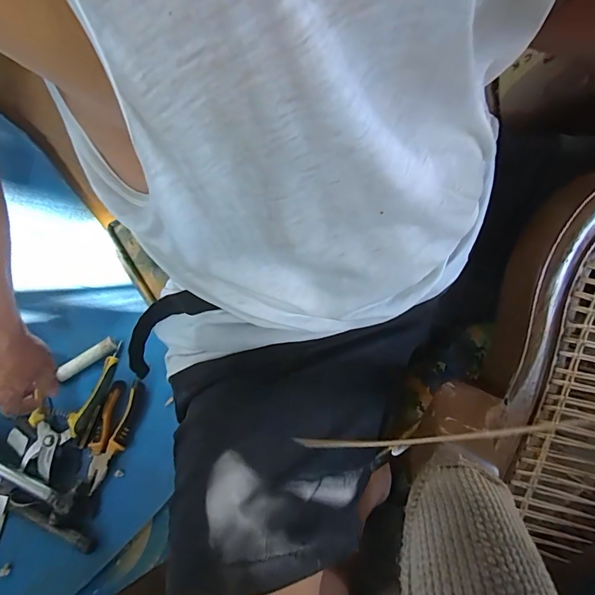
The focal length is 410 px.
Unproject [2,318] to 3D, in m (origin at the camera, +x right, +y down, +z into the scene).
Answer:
(-0.307, 0.021, 0.425)

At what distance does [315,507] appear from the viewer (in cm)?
34.4

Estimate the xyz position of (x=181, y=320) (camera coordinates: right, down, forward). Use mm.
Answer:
(-111, 22, 391)

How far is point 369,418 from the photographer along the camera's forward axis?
390mm

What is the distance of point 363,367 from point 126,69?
0.304m

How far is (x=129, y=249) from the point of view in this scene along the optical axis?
535 mm

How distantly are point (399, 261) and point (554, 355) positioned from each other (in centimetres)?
22.1

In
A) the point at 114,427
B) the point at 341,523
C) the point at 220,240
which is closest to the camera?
the point at 220,240

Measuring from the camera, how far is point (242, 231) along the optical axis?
9.48 inches

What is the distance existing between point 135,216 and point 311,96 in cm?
15.3

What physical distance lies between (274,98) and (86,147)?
0.178m

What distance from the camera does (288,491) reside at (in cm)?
33.6

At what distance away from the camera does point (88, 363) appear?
64.9cm

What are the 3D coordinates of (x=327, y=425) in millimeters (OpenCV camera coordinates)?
(26, 113, 360)

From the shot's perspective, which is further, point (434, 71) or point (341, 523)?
point (341, 523)

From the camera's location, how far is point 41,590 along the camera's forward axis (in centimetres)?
53.2

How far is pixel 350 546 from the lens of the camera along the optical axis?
0.370 metres

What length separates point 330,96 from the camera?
16.6cm

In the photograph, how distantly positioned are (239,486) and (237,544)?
4.1 cm

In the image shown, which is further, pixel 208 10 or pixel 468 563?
pixel 468 563

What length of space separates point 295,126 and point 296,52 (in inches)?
1.32

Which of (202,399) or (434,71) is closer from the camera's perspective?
(434,71)

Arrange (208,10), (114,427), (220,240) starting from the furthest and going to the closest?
(114,427), (220,240), (208,10)
